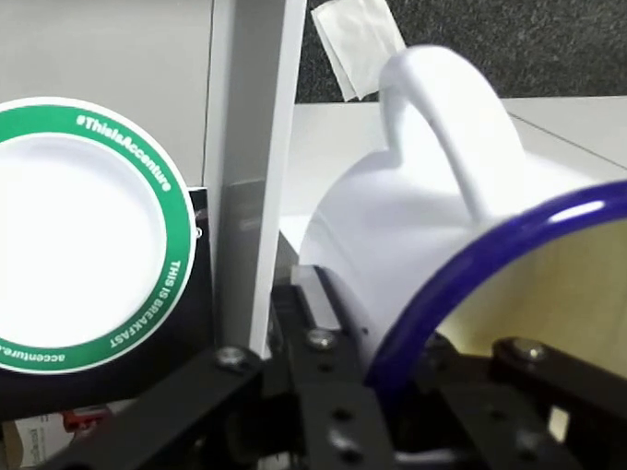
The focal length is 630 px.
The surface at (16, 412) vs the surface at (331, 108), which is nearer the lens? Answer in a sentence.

That's the surface at (16, 412).

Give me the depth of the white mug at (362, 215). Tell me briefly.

15.9 centimetres or so.

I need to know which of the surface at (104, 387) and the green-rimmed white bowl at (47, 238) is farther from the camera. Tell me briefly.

The surface at (104, 387), I'd say.

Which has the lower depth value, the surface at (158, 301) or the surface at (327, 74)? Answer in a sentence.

The surface at (158, 301) is in front.

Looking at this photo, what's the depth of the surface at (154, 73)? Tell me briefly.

Close to 37.4 centimetres.

